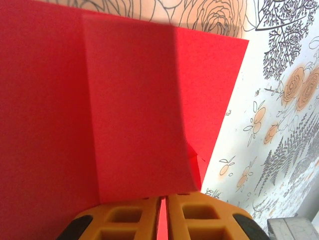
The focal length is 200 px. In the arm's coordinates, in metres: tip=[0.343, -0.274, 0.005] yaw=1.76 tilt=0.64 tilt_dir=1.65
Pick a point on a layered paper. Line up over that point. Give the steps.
Layered paper: at (135, 110)
Going straight down, the gripper lands at: (160, 193)
Error right in the image ≈ -0.012 m
Error up in the image ≈ 0.049 m
Image right, in the arm's axes = (cos(yaw), sin(yaw)) = (cos(1.76), sin(1.76)) = (-0.188, 0.982)
Image up, in the arm's axes = (-sin(yaw), cos(yaw)) = (-0.982, -0.188)
Move = error right × image right + error up × image up = -0.012 × (-0.188, 0.982) + 0.049 × (-0.982, -0.188) = (-0.046, -0.021) m
Goal = tip + move = (0.343, -0.274) + (-0.046, -0.021) = (0.297, -0.295) m
Length of the move = √((-0.046)² + (-0.021)²) = 0.051 m
Lined up already (within 0.02 m)? 0.051 ≥ 0.02, so no
